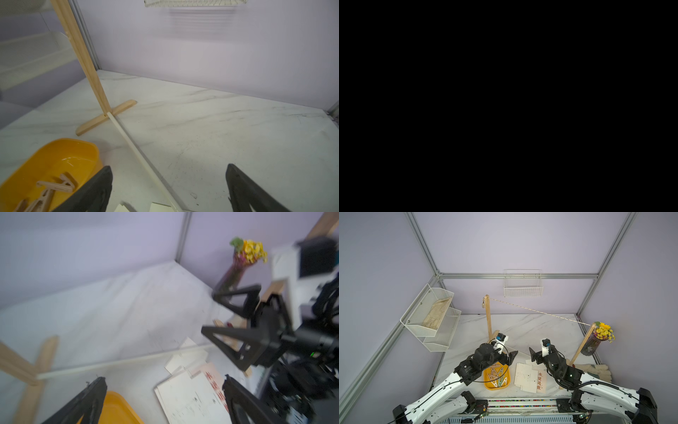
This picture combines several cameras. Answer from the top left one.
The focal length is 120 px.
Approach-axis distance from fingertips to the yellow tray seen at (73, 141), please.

16.9 centimetres.

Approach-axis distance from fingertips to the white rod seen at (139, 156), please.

17.2 centimetres.

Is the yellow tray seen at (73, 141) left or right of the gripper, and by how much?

24.6 centimetres left.

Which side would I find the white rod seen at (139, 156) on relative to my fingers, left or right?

Left.

